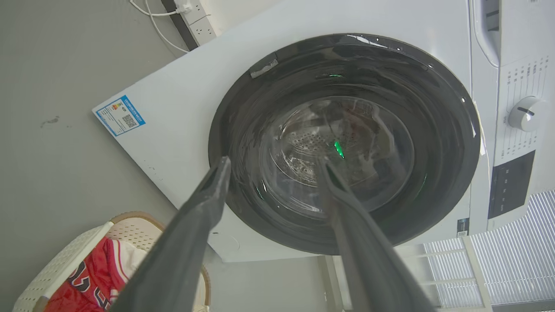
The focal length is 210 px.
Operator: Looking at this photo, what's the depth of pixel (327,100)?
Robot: about 37.5 cm
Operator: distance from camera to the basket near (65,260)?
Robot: about 30.5 cm
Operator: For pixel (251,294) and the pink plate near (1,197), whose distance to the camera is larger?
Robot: pink plate not visible
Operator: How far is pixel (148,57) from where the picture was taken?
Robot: about 71.6 cm
